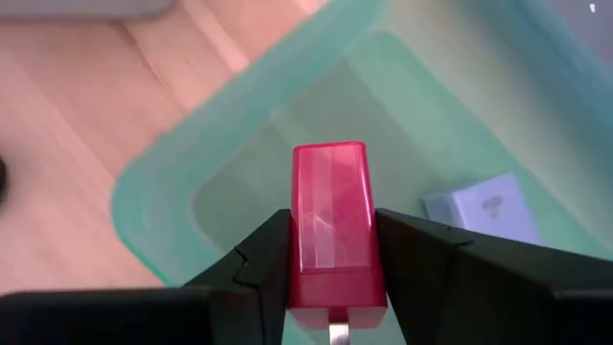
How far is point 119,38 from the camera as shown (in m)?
0.169

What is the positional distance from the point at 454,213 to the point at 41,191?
0.206 metres

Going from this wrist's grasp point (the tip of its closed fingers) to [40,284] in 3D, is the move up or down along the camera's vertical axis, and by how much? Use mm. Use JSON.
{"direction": "down", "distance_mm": 35}

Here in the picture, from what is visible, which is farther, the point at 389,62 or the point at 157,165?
the point at 389,62

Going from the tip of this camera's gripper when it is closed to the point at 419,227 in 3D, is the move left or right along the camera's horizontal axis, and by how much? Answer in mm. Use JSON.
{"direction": "right", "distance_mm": 18}

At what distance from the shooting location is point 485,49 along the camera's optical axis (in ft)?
0.689

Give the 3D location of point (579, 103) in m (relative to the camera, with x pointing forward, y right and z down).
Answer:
(0.217, 0.194, -0.047)

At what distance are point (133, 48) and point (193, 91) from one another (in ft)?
0.131

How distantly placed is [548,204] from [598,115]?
0.081m

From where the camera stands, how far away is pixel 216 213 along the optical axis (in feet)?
0.540

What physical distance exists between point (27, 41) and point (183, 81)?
0.079 metres

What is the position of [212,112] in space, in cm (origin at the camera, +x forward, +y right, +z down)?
(17.2, -5.1, -3.2)

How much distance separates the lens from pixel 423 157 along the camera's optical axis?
19.0cm

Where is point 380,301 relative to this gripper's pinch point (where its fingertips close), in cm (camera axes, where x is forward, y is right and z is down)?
(-2.6, 1.0, 1.6)

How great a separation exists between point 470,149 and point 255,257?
175mm

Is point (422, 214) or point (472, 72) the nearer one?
point (422, 214)

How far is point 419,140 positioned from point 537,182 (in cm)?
8.6

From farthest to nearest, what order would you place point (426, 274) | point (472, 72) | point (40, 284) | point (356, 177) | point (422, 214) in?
point (472, 72)
point (422, 214)
point (40, 284)
point (356, 177)
point (426, 274)

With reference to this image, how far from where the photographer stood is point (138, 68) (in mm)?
168

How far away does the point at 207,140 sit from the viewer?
0.556 feet

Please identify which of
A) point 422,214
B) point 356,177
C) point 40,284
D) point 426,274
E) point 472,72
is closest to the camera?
point 426,274

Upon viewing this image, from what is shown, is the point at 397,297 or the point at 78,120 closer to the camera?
the point at 397,297

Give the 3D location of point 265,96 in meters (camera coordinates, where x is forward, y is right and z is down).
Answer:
(0.179, -0.023, -0.043)

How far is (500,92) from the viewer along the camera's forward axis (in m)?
0.206

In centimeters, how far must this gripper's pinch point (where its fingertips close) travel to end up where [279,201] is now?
6.7

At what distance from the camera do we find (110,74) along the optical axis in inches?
6.50

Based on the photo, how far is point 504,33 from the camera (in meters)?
0.215
